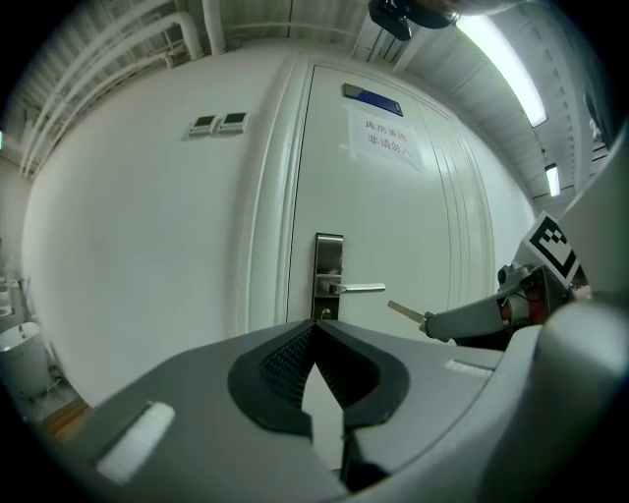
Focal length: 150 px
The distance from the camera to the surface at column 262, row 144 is 343 millimetres.
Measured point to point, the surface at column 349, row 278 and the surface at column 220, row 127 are 584 millimetres apart.
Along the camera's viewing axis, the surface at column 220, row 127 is 330 millimetres out.
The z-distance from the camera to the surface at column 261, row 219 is 327 millimetres.
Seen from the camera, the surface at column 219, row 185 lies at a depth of 327 millimetres.
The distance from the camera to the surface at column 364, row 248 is 379 millimetres.
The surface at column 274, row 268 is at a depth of 333 millimetres.
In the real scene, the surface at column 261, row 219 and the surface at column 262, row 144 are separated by 217 millimetres, point to point.
